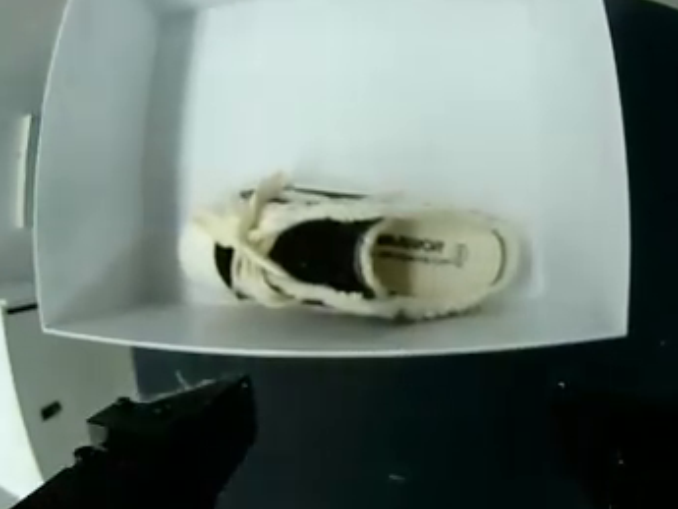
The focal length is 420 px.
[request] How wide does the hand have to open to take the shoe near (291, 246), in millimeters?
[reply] 73
